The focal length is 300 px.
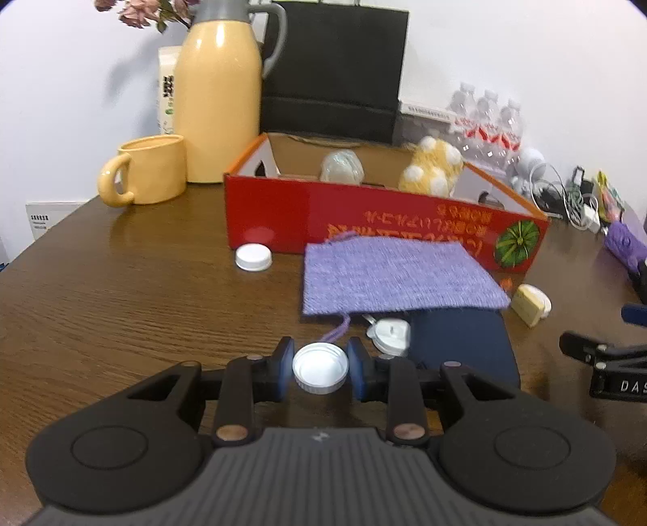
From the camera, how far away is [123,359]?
150 millimetres

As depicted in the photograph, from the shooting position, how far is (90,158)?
627 millimetres

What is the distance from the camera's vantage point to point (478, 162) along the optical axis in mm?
514

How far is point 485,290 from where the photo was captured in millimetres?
185

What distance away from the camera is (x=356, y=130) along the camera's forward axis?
49.3cm

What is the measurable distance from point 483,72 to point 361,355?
0.692 m

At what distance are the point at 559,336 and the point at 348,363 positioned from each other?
213 millimetres

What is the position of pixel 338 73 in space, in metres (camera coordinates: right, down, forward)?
(0.029, -0.341, 0.442)

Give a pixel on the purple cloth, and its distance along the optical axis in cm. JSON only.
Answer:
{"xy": [398, 275], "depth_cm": 19.8}

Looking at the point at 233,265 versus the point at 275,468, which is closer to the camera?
the point at 275,468

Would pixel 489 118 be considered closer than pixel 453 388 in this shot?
No

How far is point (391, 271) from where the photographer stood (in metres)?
0.204

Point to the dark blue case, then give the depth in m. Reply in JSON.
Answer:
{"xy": [461, 344], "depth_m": 0.148}

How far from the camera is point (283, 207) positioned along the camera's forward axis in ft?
0.782

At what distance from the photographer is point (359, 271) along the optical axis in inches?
8.03

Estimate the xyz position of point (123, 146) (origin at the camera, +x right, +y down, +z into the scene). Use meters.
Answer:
(-0.267, -0.167, 0.318)

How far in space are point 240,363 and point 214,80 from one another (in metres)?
0.385

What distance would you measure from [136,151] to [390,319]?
33.5 centimetres

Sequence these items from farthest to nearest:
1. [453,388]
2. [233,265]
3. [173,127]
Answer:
1. [173,127]
2. [233,265]
3. [453,388]

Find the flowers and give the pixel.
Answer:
[141,10]

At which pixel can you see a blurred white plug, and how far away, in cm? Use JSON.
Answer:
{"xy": [389, 333], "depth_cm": 17.9}
